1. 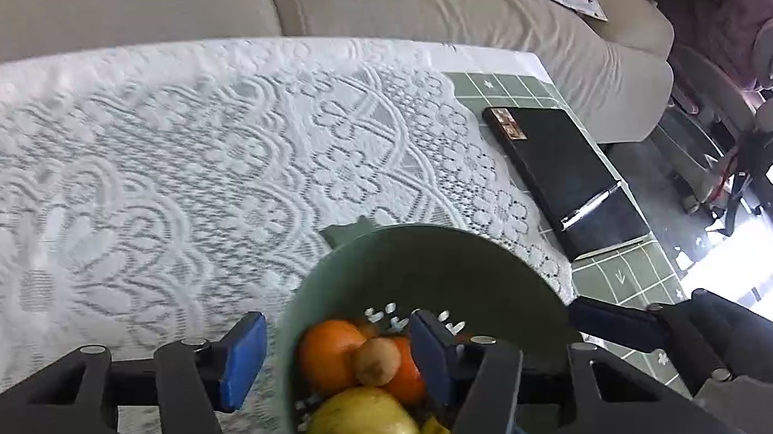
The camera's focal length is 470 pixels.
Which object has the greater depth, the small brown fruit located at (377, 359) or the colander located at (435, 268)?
colander
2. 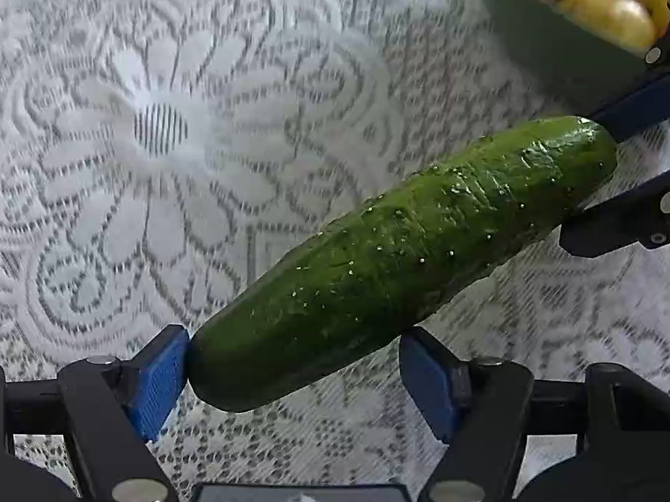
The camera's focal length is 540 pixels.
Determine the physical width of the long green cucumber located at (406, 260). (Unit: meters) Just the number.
0.036
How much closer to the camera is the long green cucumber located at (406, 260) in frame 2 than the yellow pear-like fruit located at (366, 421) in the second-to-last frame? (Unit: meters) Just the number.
0.088
